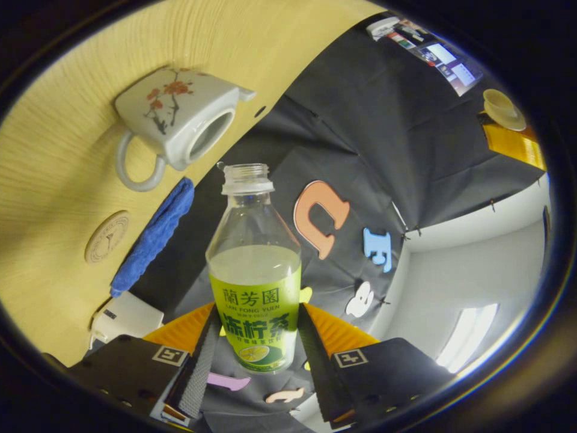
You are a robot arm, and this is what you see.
Q: Tell me how far into the scene the surface at (353, 132) sits, measured from the camera.
[1] 1.597 metres
[2] 0.895 metres
A: 2
Q: Tell me how far into the scene the bottle @ (253, 271) sits, measured from the camera.
[1] 0.010 metres
[2] 0.101 metres
[3] 0.046 metres
[4] 0.021 metres
A: 2
Q: Tell me how far into the scene the surface at (146, 156) sits, measured from the camera.
[1] 0.174 metres
[2] 0.312 metres
A: 1
Q: Tell me how far into the scene the surface at (126, 206) sits, measured from the camera.
[1] 0.198 metres
[2] 0.807 metres
[3] 0.400 metres
A: 1
Q: Tell me how far into the scene the surface at (215, 260) sits, measured from the camera.
[1] 0.393 metres
[2] 0.106 metres
[3] 0.204 metres
A: 2
Q: Tell me how far into the scene the surface at (253, 74) sits, measured from the camera.
[1] 0.245 metres
[2] 0.460 metres
A: 1
